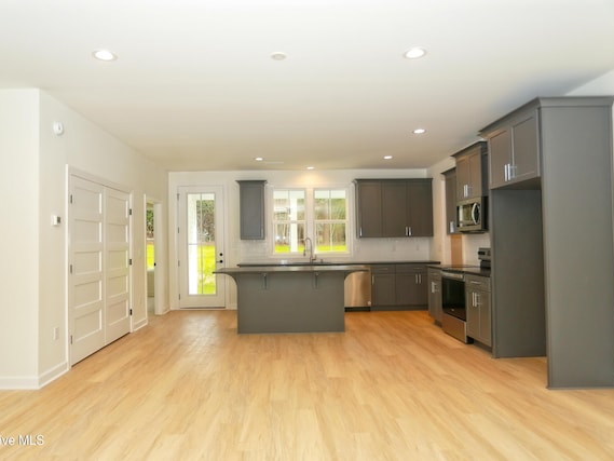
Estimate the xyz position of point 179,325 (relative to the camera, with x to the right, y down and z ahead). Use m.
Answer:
(-1.98, 1.48, 6.06)

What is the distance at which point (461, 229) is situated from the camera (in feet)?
18.1

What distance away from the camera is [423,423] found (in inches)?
109

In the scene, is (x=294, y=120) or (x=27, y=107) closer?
(x=27, y=107)

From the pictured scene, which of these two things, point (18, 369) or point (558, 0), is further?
point (18, 369)

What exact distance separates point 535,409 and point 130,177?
210 inches

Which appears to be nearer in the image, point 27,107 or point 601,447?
point 601,447

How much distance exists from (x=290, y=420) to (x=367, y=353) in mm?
1857

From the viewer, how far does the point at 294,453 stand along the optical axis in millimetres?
2364

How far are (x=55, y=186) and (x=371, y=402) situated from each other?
3.48 meters

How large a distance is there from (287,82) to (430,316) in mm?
4755

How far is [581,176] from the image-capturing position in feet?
11.3

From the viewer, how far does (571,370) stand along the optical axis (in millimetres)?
3420

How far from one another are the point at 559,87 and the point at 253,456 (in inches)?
159

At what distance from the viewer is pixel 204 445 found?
2.46 m

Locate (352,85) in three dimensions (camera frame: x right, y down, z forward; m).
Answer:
(0.40, -1.30, 3.56)

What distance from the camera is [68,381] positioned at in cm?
358

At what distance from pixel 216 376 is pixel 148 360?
1028 mm

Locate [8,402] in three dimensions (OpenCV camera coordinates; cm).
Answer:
(-243, 139, 311)

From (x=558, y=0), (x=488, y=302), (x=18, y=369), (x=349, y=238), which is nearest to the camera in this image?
(x=558, y=0)

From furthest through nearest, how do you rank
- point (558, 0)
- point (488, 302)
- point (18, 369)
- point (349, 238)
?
point (349, 238), point (488, 302), point (18, 369), point (558, 0)

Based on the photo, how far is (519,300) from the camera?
4.31 m

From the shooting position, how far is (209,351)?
4604 millimetres
